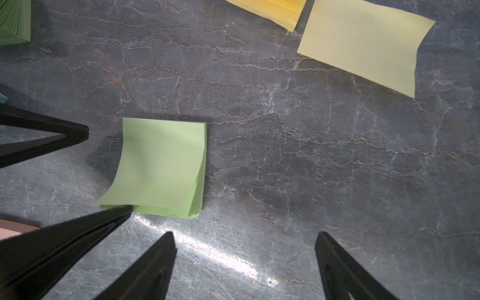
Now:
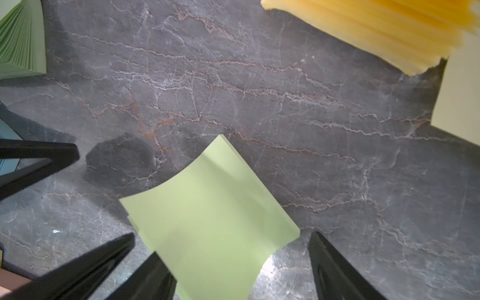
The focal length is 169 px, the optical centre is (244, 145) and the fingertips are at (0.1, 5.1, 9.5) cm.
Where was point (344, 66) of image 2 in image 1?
[253, 28]
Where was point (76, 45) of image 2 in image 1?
[58, 19]
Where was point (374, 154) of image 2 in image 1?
[275, 82]
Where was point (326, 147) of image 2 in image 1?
[245, 80]
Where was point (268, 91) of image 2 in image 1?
[204, 45]
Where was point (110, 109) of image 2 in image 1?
[85, 65]
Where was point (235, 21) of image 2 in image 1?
[181, 2]
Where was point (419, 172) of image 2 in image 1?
[303, 91]
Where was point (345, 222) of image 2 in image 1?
[261, 130]
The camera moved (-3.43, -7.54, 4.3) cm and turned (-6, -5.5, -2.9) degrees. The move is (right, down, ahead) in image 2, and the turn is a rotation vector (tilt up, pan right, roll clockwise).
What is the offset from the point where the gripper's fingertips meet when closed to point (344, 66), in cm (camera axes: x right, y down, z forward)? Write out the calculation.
In image 1: (253, 28)
Lens distortion: small, but non-square pixels can throw off triangulation
Estimated depth ≈ 10.8 cm
Right of the camera ≈ 6.4 cm
Down from the camera ≈ -4.7 cm
From the fingertips = (right, down, depth) − fingertips = (6.4, -4.7, 10.8) − (0.1, 5.1, 9.5) = (6.3, -9.8, 1.3) cm
Would closing now pinch that exact spot? no
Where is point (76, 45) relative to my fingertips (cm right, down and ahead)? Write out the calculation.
In image 1: (58, 19)
Lens distortion: small, but non-square pixels can throw off triangulation
Estimated depth ≈ 13.9 cm
Right of the camera ≈ -13.9 cm
Down from the camera ≈ -7.7 cm
From the fingertips = (right, down, depth) − fingertips = (-13.9, -7.7, 13.9) − (0.1, 5.1, 9.5) = (-14.0, -12.8, 4.4) cm
Would closing now pinch that exact spot? no
